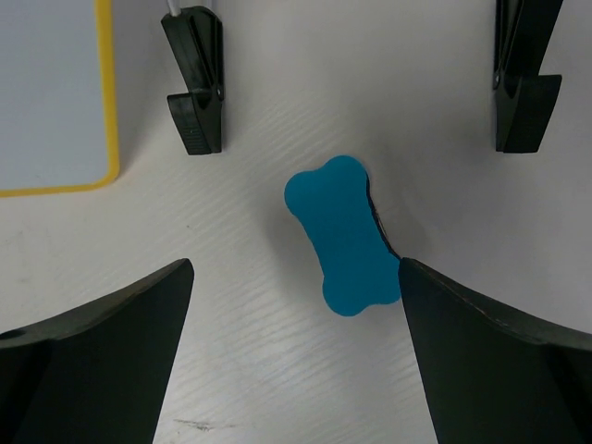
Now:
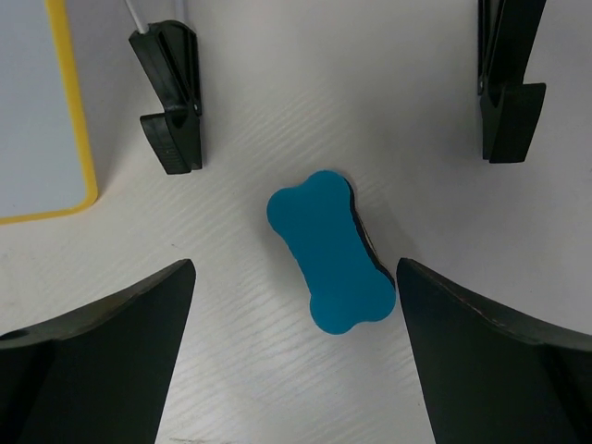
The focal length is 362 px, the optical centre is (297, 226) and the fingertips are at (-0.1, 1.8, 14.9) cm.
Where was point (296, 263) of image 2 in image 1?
[311, 245]
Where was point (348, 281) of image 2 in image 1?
[361, 264]
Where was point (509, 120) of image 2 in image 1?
[524, 110]
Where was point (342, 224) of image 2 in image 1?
[358, 208]
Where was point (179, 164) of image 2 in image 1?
[201, 144]
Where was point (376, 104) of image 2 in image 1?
[392, 96]
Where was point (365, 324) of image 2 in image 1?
[377, 306]
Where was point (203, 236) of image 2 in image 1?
[217, 219]
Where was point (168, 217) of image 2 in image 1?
[186, 199]
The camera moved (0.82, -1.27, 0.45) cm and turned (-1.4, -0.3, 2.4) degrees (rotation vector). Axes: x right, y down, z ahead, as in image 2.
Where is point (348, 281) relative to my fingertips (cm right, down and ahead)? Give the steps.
Same point in image 1: (361, 264)
Lens distortion: small
Without the rotation = (361, 264) rotated by (1.4, 0.3, -2.4) degrees = (364, 252)
Parallax in y = 252 - 281 = -29 px
Pixels from centre = 252 - 226 = 26 px
Depth = (focal length * move down - pixels from centre * move ahead) / parallax = (362 * (-1.27) - 26 * 0.45) / (-29) = (-459.74 - 11.7) / (-29) = -471.44 / (-29) = 16.3 cm
Right of the camera = (x - centre x) * depth / focal length = (348 - 297) * 16.3 / 362 = 2.3 cm
Down from the camera = (y - centre y) * depth / focal length = (281 - 226) * 16.3 / 362 = 2.5 cm
Offset = (right, down, depth) - fingertips = (2.3, 2.5, 16.3) - (-0.1, 1.8, 14.9) = (2.4, 0.7, 1.4) cm
Would closing now pinch that exact spot? maybe
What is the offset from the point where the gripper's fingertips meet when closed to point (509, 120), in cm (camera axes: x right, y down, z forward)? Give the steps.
Same point in image 1: (524, 110)
Lens distortion: small
Without the rotation = (524, 110) rotated by (1.4, 0.3, -2.4) degrees = (523, 90)
Parallax in y = 90 - 120 = -30 px
Pixels from centre = 90 - 226 = -136 px
Depth = (focal length * move down - pixels from centre * move ahead) / parallax = (362 * (-1.27) - (-136) * 0.45) / (-30) = (-459.74 - (-61.2)) / (-30) = -398.54 / (-30) = 13.3 cm
Right of the camera = (x - centre x) * depth / focal length = (509 - 297) * 13.3 / 362 = 7.8 cm
Down from the camera = (y - centre y) * depth / focal length = (120 - 226) * 13.3 / 362 = -3.9 cm
Offset = (right, down, depth) - fingertips = (7.8, -3.9, 13.3) - (-0.1, 1.8, 14.9) = (7.9, -5.7, -1.6) cm
Would closing now pinch that exact spot? no
